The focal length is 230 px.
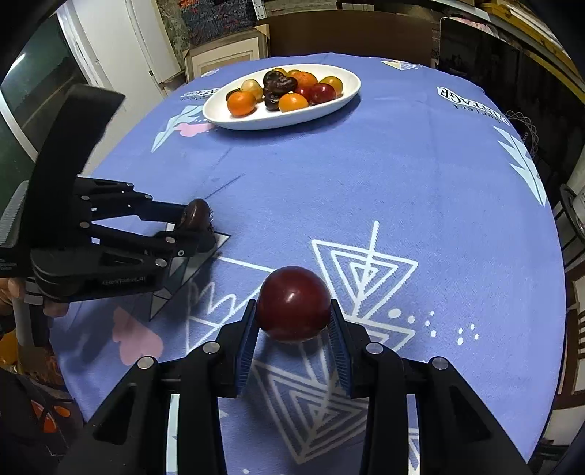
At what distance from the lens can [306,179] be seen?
216 mm

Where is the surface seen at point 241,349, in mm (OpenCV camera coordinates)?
(-19, 37, 76)

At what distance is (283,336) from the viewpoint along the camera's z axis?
0.102 metres

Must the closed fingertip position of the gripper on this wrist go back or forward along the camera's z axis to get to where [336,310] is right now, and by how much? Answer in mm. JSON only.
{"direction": "back", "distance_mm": 25}

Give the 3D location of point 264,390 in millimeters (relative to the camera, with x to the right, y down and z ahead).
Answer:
(-20, 97, 132)

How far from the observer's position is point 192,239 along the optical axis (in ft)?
0.517

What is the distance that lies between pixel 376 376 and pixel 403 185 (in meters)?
0.184

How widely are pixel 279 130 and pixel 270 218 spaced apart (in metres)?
0.146

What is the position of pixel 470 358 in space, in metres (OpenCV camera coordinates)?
(0.129, 0.080, 0.112)

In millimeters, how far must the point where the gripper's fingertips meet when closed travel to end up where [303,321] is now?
32

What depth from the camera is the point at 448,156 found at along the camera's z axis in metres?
0.200

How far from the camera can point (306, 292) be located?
100mm

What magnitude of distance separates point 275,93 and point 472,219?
0.987 feet

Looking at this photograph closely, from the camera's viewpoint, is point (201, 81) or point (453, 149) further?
point (201, 81)

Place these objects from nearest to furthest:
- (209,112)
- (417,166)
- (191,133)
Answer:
(417,166)
(209,112)
(191,133)

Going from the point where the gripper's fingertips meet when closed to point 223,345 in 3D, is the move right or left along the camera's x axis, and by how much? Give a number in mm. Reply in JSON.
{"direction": "left", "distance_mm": 28}

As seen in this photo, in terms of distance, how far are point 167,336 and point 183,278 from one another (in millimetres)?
56

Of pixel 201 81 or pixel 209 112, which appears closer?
pixel 209 112

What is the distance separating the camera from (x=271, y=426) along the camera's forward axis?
118 millimetres

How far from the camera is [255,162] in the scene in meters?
0.243

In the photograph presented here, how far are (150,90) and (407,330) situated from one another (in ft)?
5.496

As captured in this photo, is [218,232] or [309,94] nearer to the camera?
[218,232]

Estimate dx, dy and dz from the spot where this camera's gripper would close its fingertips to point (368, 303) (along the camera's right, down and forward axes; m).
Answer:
(0.051, 0.002, 0.022)

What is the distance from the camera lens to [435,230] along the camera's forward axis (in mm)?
165

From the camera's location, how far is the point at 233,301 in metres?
0.171

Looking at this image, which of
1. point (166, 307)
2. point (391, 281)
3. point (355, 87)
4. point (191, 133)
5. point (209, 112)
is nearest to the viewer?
point (391, 281)

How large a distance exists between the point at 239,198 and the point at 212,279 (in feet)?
0.284
